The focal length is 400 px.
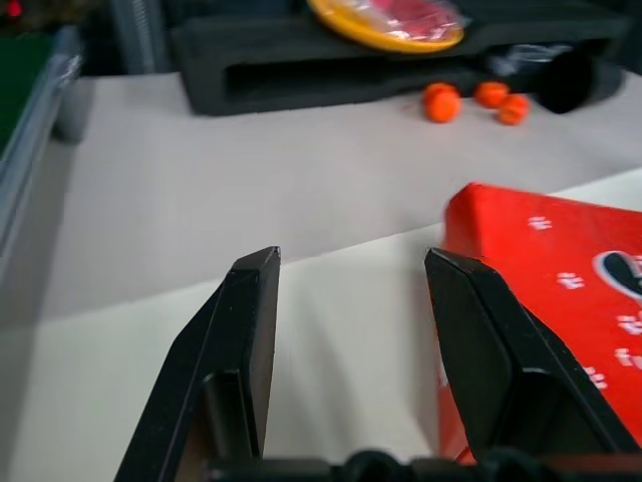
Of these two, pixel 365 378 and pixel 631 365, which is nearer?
pixel 631 365

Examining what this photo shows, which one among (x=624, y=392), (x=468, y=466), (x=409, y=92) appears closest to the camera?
(x=468, y=466)

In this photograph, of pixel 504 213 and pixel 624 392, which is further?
pixel 504 213

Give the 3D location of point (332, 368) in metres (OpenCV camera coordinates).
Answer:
(0.008, 0.074, 0.230)

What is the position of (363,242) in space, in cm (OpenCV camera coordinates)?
(3.5, 0.1, 30.8)

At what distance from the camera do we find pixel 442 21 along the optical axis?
1.497 ft

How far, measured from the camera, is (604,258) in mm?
199

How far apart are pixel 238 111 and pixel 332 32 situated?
14.4 cm

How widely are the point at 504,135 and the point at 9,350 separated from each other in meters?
0.50

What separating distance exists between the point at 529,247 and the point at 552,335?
0.485 ft

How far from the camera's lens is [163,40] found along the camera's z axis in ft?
2.10

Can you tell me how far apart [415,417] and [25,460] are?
194mm

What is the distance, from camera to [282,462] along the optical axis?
0.169 feet

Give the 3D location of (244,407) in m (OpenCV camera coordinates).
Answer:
(-0.012, 0.026, 0.062)

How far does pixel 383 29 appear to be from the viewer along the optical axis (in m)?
0.43

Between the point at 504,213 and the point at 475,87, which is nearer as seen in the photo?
the point at 504,213

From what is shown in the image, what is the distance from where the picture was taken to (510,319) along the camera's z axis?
0.07 meters

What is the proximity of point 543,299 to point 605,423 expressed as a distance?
13.1 centimetres

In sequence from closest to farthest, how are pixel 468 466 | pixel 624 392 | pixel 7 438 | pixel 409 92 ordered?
pixel 468 466 → pixel 624 392 → pixel 7 438 → pixel 409 92

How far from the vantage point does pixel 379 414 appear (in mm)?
213

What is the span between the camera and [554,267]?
191 mm

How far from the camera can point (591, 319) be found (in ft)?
0.56

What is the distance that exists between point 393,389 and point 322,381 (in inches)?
1.62
